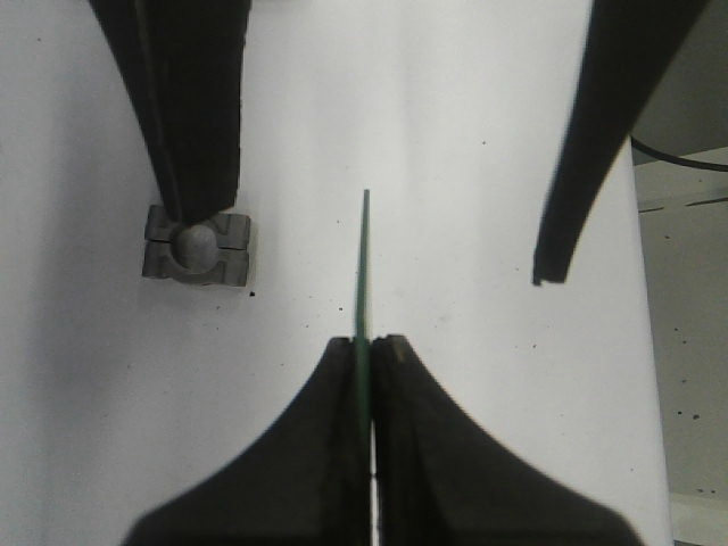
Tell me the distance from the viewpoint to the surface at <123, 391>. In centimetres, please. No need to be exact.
29 cm
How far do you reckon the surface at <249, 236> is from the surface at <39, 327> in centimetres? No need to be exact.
12 cm
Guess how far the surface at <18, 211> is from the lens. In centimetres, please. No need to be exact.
30 cm
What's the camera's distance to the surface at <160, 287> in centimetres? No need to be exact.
30 cm
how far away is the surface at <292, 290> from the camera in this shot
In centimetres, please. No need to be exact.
30 cm
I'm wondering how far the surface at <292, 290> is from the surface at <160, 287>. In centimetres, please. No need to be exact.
7 cm
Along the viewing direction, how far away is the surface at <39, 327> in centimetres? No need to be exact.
29 cm
